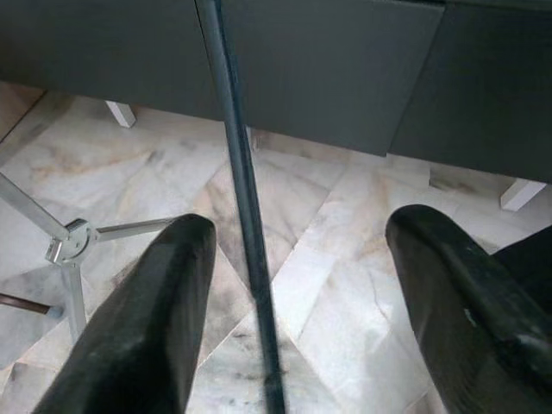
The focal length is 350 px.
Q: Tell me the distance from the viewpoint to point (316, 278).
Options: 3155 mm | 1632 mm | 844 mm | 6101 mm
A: 844 mm
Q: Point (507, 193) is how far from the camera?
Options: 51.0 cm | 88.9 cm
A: 88.9 cm
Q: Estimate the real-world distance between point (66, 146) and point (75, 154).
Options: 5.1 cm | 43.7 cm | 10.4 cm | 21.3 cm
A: 5.1 cm
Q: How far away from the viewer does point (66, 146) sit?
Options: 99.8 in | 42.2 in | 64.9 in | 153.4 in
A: 42.2 in
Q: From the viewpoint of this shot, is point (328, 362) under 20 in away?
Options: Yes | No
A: No
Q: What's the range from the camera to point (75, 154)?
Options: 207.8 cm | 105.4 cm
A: 105.4 cm
